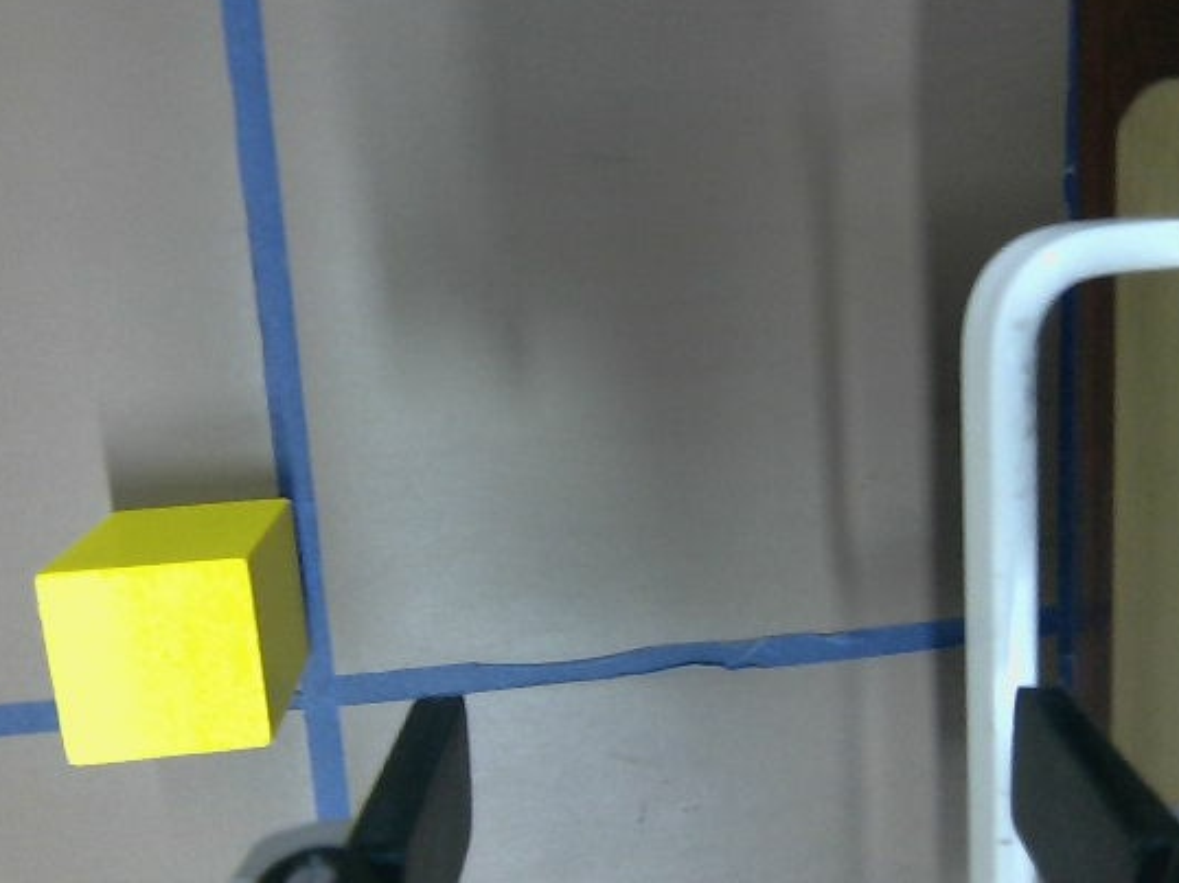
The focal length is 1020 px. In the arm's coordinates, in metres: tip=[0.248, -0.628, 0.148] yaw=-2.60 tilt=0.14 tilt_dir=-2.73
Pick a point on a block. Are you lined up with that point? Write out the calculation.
Block: pixel (172, 614)
Spot straight below the gripper: (631, 485)
Gap right in the picture ≈ -0.119 m
Gap up in the picture ≈ -0.014 m
Picture right, in the arm's axes = (cos(yaw), sin(yaw)) = (cos(-2.60), sin(-2.60)) = (-0.857, -0.516)
Picture up, in the arm's axes = (-sin(yaw), cos(yaw)) = (0.516, -0.857)
Move = gap right × picture right + gap up × picture up = -0.119 × (-0.857, -0.516) + (-0.014) × (0.516, -0.857) = (0.095, 0.073) m
Target = tip + move = (0.248, -0.628) + (0.095, 0.073) = (0.343, -0.555) m
Length of the move = √(0.095² + 0.073²) = 0.120 m
Lined up (within 0.02 m)? 0.120 ≥ 0.02, so no
